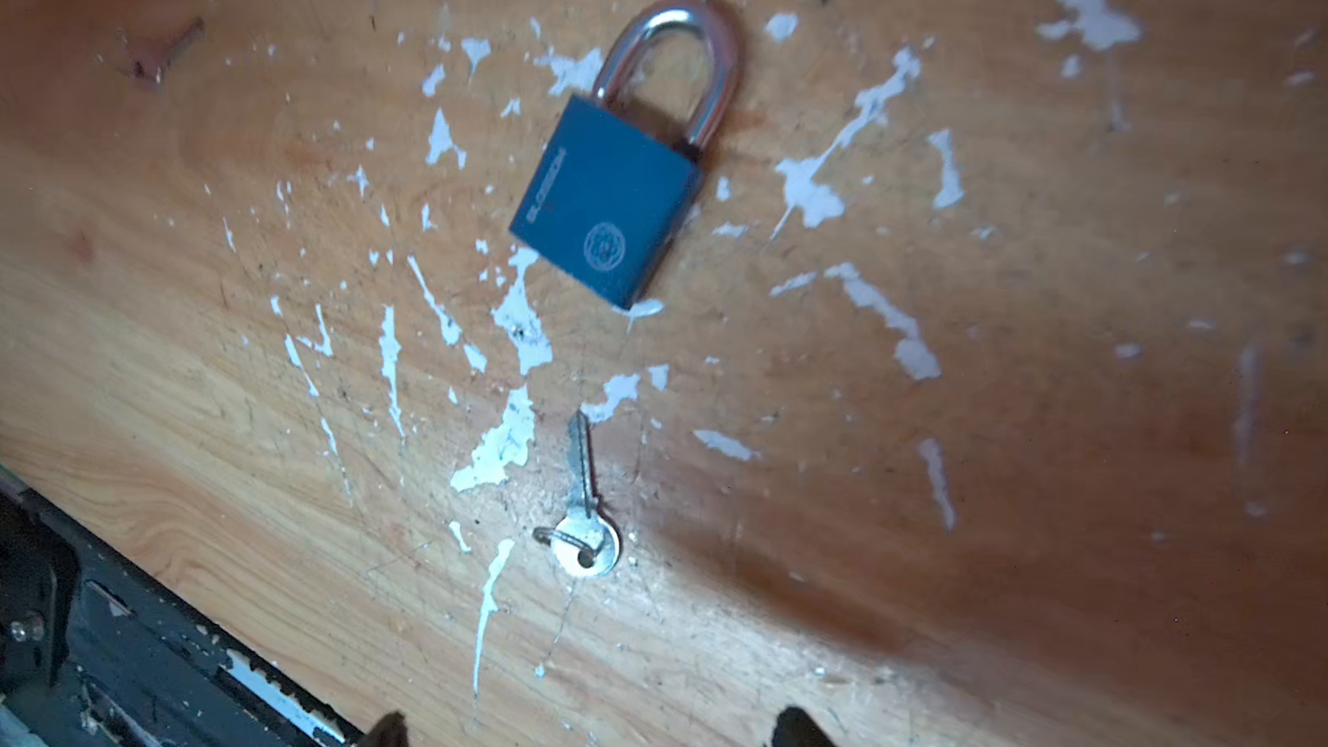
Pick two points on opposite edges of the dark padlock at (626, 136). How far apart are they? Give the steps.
Real size ≈ 3.7 cm
Edge pixels: (566, 107), (702, 173)
Size in the image = √((702 − 566)² + (173 − 107)²) = 151 px
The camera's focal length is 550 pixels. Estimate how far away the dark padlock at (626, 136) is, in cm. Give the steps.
Distance from the camera = focal length × real size ÷ size in the image = 550 × 3.7 ÷ 151 = 13.5 cm
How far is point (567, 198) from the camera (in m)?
0.13
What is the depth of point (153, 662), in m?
0.25
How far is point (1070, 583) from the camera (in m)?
0.12
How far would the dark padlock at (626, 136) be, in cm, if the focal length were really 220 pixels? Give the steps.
Distance from the camera = focal length × real size ÷ size in the image = 220 × 3.7 ÷ 151 = 5.4 cm
